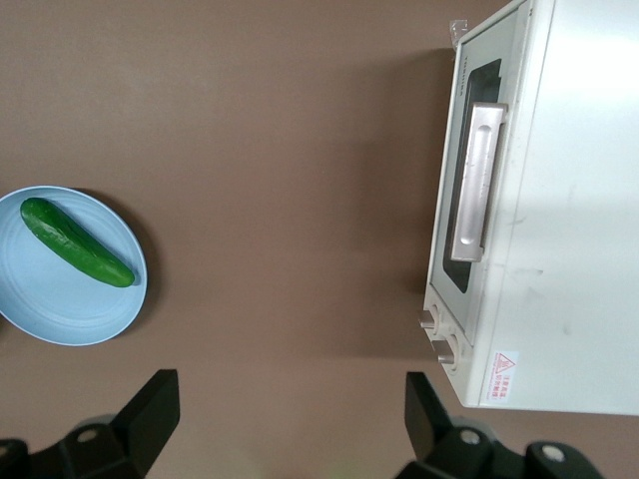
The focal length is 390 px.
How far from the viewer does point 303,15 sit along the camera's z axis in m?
0.463

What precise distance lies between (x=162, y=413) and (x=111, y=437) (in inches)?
1.21

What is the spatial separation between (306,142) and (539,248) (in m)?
0.303

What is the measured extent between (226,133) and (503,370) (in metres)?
0.416

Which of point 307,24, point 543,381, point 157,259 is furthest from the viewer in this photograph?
point 157,259

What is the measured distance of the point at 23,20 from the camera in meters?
0.462

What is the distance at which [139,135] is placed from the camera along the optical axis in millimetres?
496

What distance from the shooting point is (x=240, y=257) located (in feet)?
1.770

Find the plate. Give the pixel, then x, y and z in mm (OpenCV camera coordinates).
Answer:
(60,304), at (-381, 94, 551)

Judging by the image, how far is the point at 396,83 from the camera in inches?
18.98

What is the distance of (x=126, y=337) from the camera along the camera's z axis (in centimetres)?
57.0

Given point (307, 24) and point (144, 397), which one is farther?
point (307, 24)

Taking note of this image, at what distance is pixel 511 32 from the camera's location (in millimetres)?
314

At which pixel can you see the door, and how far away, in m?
(469,191), 0.326 m

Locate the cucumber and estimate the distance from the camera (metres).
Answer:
(76,255), 0.497 metres

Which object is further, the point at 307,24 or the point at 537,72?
the point at 307,24

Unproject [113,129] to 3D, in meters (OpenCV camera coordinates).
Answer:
(-0.272, -0.144, 0.494)

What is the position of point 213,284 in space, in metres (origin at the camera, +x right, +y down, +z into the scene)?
(-0.158, 0.064, 0.549)

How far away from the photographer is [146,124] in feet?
1.615

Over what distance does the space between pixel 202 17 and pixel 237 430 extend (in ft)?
1.957
